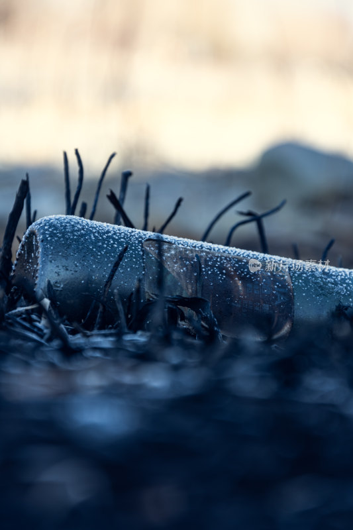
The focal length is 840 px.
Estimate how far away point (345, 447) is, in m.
0.331
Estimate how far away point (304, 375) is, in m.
0.383
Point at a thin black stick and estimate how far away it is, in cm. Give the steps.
Location: (108, 286)
Endpoints: (94, 328), (126, 244)
Size in pixels = sqrt((126 - 94)**2 + (328 - 244)**2) = 90 px
Actual size ~ 5.4 cm
Distance = focal length * actual size / size in pixels = 840 * 5.4 / 90 = 50.4 cm
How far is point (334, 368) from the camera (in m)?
0.391
